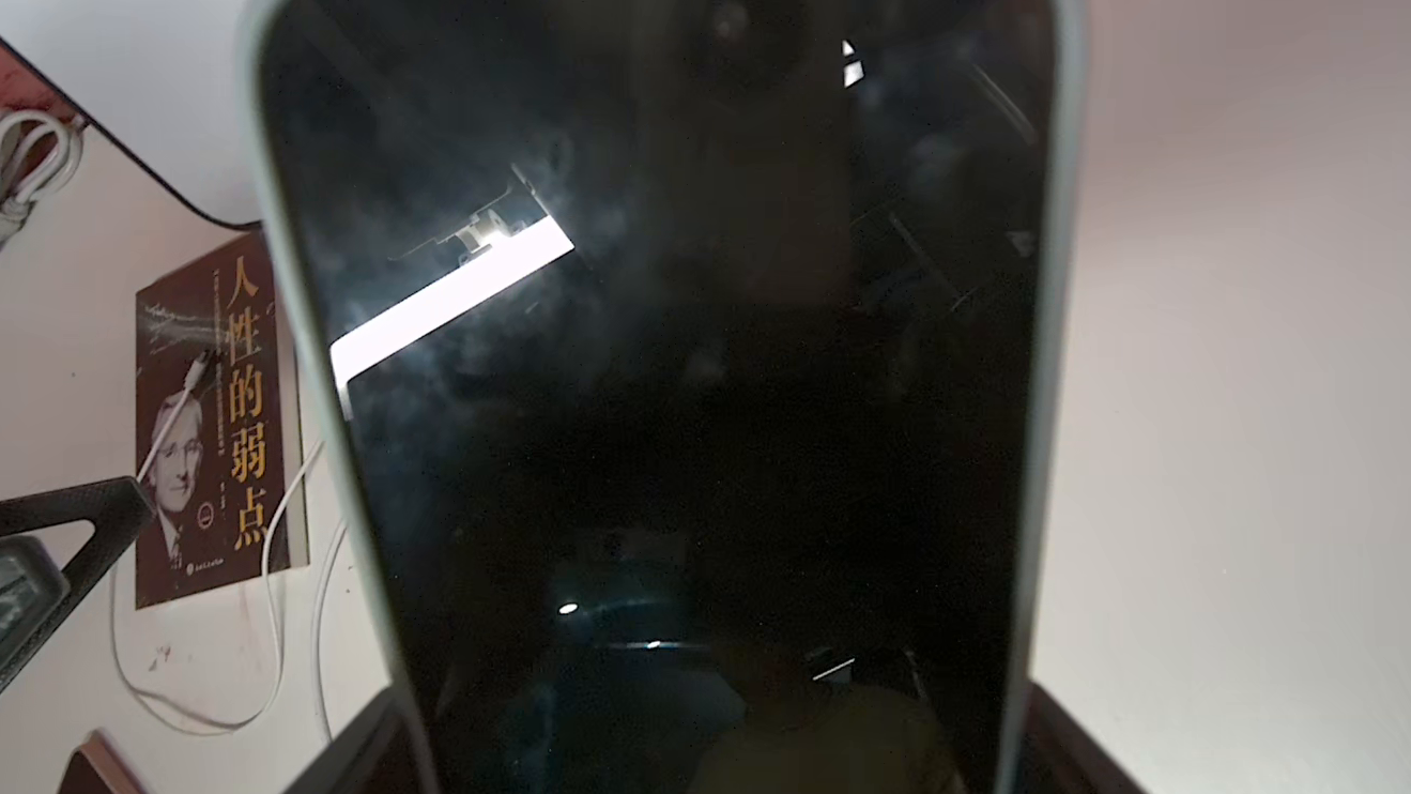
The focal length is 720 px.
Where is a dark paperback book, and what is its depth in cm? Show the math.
Position in the image: (216, 478)
Opposite edges: (217, 587), (218, 249)
Size in pixels = √((218 − 217)² + (587 − 249)²) = 338 px
Physical size ≈ 20.6 cm
Depth = focal length × physical size ÷ size in pixels = 720 × 20.6 ÷ 338 = 43.9 cm
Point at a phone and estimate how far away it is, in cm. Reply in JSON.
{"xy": [665, 157], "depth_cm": 6.4}
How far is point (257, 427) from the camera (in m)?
0.450
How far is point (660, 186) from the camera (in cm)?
6.5
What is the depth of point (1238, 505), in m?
0.258
